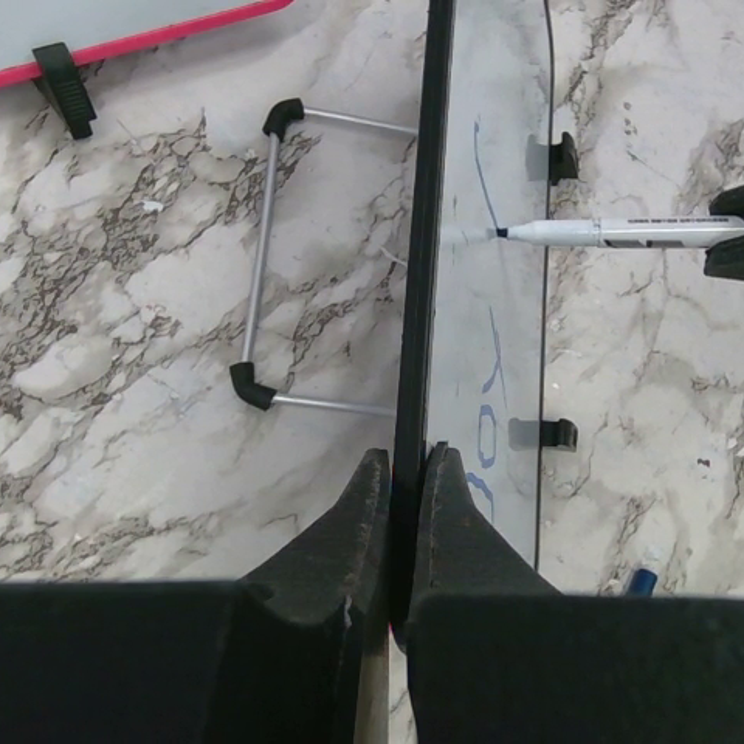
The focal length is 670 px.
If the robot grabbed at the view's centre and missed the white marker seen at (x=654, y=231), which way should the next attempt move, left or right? Right.
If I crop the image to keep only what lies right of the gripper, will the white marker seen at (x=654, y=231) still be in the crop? Yes.
